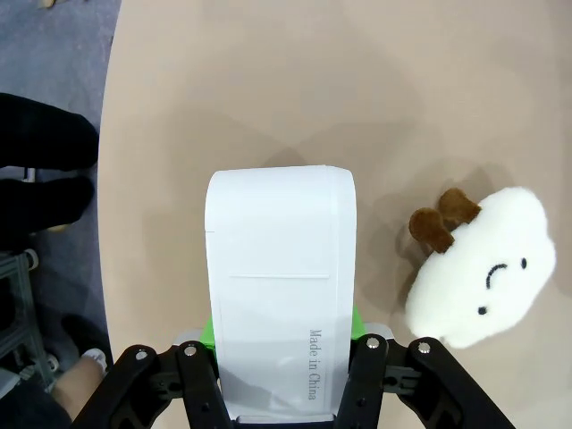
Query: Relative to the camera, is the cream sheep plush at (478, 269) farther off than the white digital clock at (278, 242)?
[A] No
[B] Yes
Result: [B]
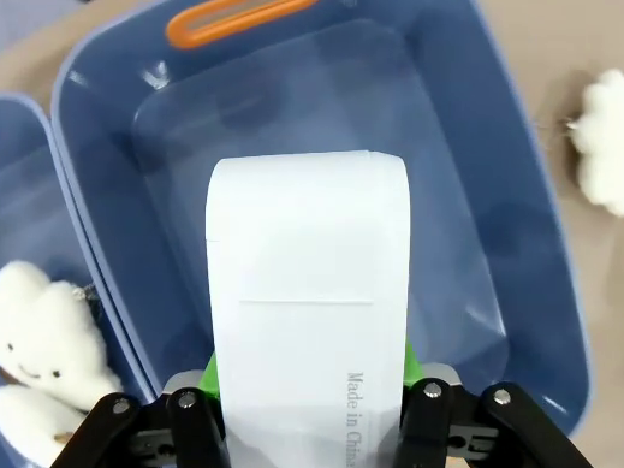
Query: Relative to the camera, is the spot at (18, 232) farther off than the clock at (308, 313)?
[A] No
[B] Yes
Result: [B]
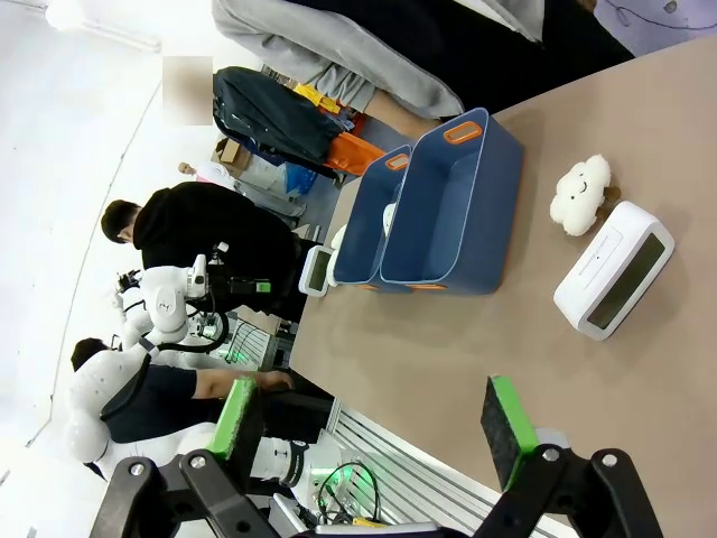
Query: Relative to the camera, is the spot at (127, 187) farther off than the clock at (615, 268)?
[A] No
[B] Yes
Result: [B]
